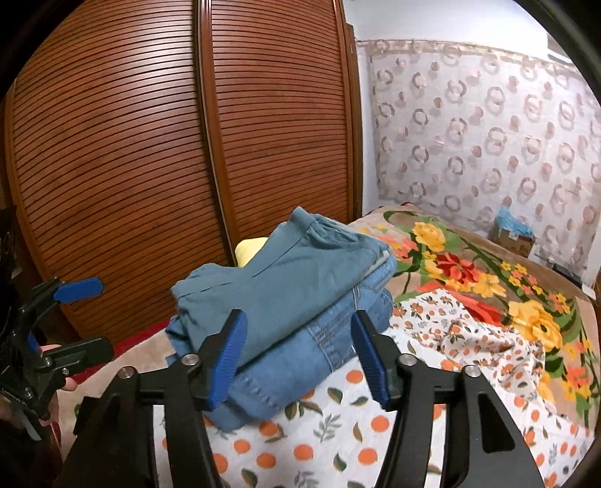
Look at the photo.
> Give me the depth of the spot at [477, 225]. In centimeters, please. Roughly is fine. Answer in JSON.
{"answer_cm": 135}
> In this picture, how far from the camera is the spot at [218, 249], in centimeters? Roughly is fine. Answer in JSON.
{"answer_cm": 100}
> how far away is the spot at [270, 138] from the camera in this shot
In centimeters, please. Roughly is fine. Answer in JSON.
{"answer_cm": 98}
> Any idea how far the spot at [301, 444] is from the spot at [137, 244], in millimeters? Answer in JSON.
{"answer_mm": 827}
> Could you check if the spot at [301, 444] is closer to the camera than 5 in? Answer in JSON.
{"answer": false}
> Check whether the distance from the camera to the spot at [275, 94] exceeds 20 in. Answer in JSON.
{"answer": true}
